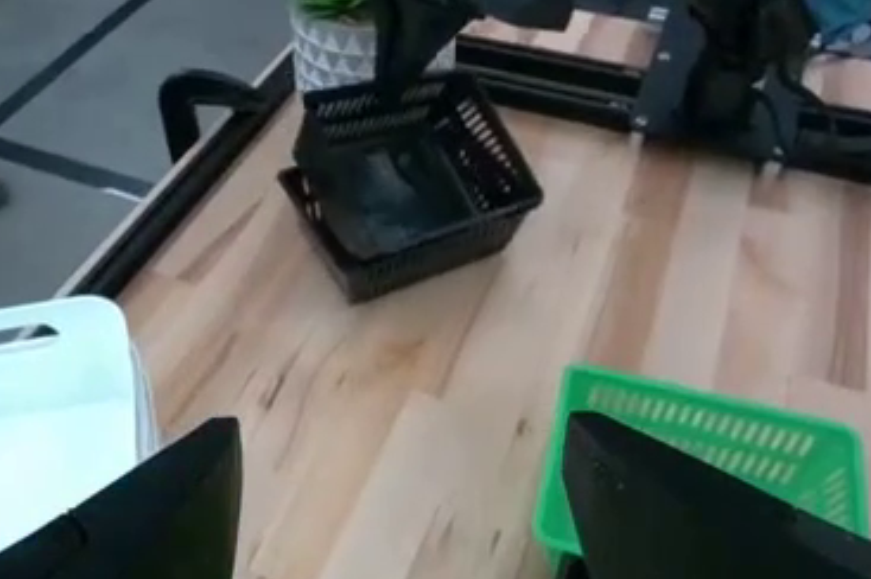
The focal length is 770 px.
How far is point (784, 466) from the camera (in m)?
0.42
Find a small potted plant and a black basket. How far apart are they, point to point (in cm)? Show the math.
Small potted plant: at (331, 24), depth ≈ 56.5 cm
Black basket: at (430, 138), depth ≈ 59.2 cm
Offset in the image plane ≈ 10.9 cm
Depth offset = 59.2 - 56.5 = 2.7 cm
Distance = √(offset in the image plane² + depth offset²) = √(10.9² + 2.7²) = 11.2 cm
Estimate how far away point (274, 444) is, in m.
0.48
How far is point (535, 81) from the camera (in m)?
0.70
